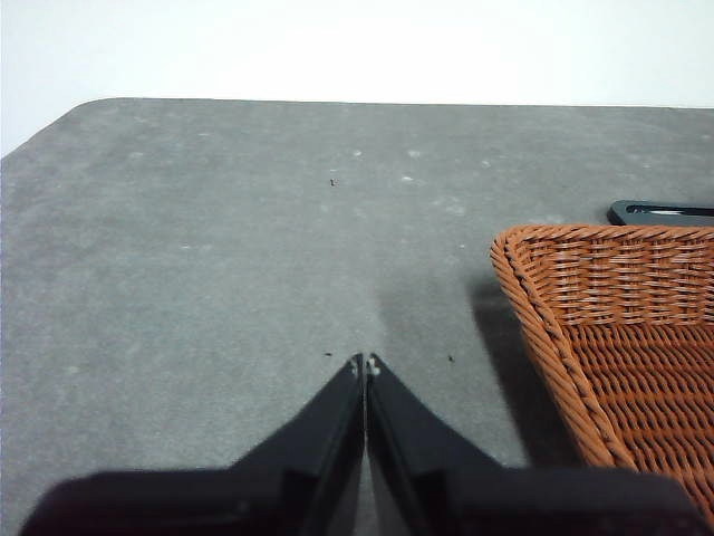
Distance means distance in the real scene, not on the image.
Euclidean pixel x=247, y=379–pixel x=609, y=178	441 millimeters
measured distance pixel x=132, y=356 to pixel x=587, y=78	702 millimeters
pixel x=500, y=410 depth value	274 millimeters
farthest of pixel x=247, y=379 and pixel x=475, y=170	pixel x=475, y=170
